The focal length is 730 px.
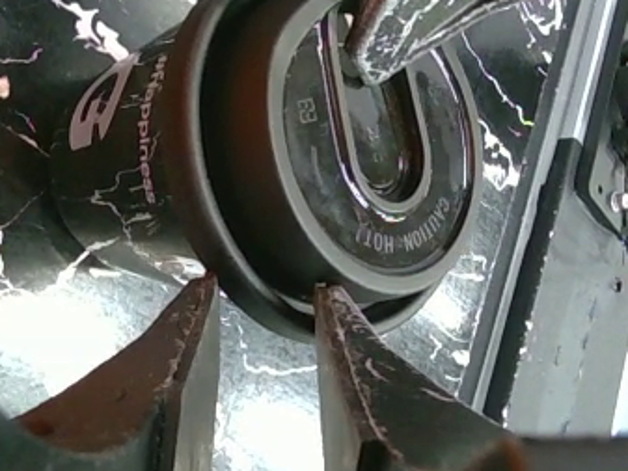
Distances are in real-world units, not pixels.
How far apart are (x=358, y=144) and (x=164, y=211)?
0.045 m

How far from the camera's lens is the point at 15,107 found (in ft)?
0.686

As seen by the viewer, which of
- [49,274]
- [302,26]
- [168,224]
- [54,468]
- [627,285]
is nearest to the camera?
[54,468]

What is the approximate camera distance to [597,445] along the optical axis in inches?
1.37

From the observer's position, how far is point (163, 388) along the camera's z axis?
0.088m

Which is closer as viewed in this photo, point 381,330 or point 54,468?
point 54,468

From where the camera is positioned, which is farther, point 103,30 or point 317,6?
point 103,30

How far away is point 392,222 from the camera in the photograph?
0.517 feet

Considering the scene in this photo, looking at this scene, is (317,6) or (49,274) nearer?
(317,6)

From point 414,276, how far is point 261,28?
6.1 cm

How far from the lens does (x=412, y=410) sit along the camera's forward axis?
0.084 metres

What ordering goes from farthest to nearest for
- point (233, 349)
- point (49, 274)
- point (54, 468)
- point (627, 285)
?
point (627, 285) → point (233, 349) → point (49, 274) → point (54, 468)

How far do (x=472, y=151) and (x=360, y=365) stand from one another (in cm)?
9.5

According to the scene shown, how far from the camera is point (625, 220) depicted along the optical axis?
477mm

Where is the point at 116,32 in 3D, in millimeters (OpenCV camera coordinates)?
(-65, -67, 233)

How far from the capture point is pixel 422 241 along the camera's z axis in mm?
163

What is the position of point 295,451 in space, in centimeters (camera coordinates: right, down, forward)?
(-0.8, 8.4, 28.7)

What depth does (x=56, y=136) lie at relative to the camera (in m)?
0.212

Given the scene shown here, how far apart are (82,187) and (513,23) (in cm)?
29.6

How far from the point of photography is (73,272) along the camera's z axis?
0.729 feet

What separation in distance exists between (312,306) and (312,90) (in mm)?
44

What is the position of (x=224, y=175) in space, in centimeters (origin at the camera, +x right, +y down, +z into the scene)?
(-1.7, -1.2, 14.0)

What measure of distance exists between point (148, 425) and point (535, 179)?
386 millimetres
